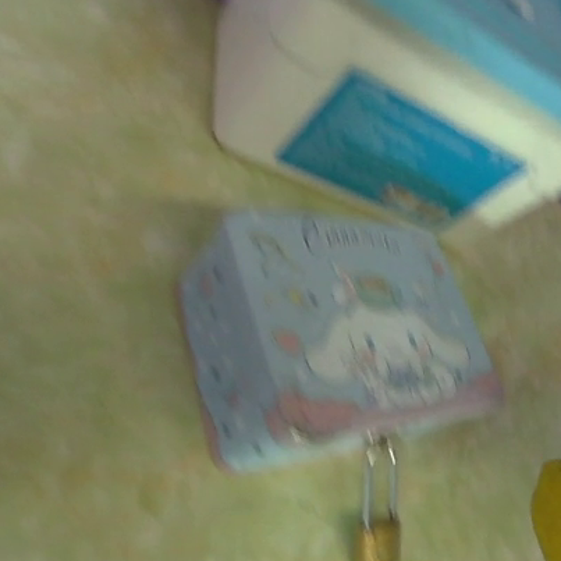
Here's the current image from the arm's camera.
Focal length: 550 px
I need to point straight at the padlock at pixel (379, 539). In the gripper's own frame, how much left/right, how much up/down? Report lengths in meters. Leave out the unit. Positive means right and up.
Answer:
+0.067, -0.202
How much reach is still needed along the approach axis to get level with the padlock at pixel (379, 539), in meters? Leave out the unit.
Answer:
0.128
